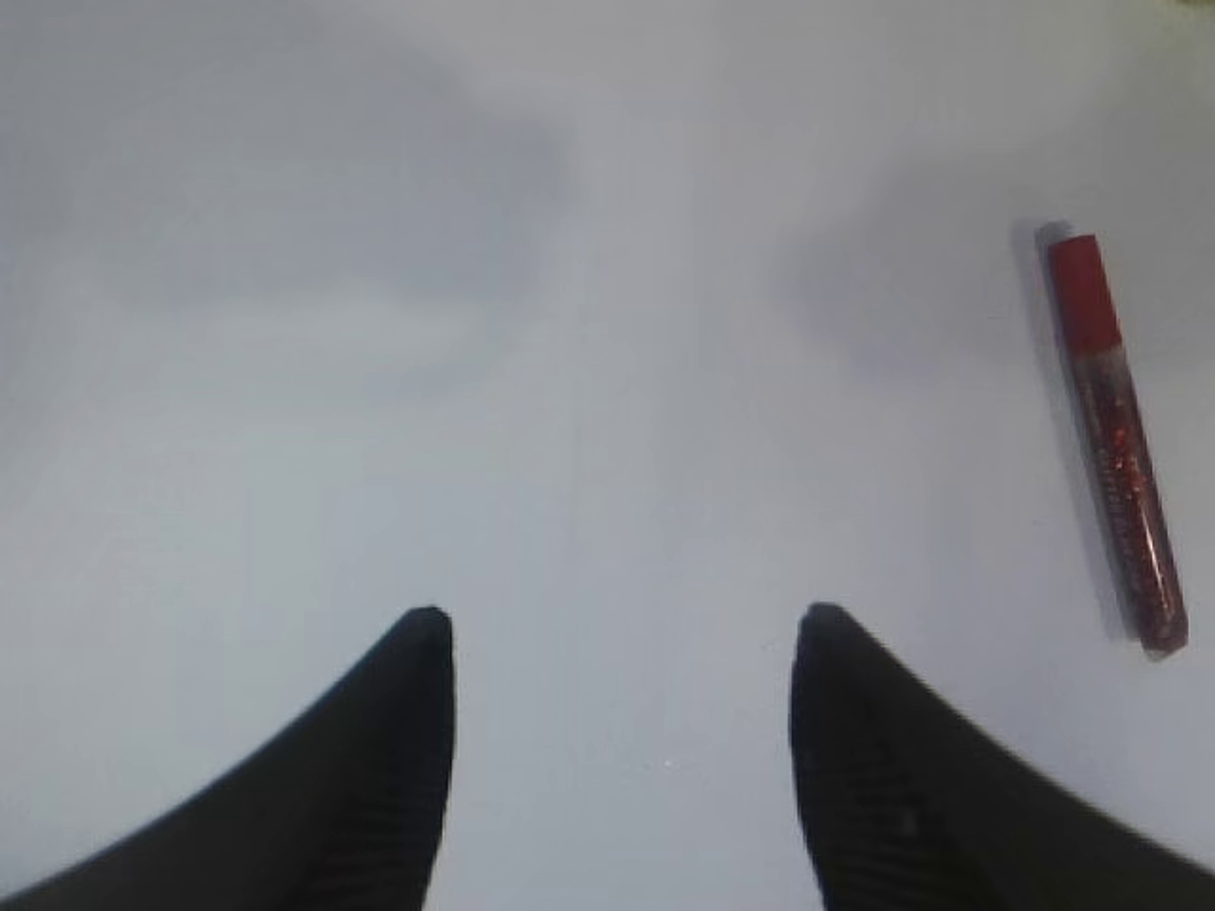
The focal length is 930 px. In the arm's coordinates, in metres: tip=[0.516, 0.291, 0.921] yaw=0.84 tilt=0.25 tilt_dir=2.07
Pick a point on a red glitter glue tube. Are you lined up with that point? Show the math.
Red glitter glue tube: at (1107, 399)
Going straight down, the gripper lands at: (573, 466)
Offset right in the picture ≈ 0.152 m
Offset up in the picture ≈ 0.021 m
Picture right, in the arm's axes = (cos(yaw), sin(yaw)) = (cos(0.84), sin(0.84)) = (0.667, 0.745)
Picture up, in the arm's axes = (-sin(yaw), cos(yaw)) = (-0.745, 0.667)
Move = offset right × picture right + offset up × picture up = 0.152 × (0.667, 0.745) + 0.021 × (-0.745, 0.667) = (0.086, 0.127) m
Goal = tip + move = (0.516, 0.291) + (0.086, 0.127) = (0.602, 0.418) m
Distance to move = √(0.086² + 0.127²) = 0.153 m
Lined up (within 0.02 m)? 0.153 ≥ 0.02, so no
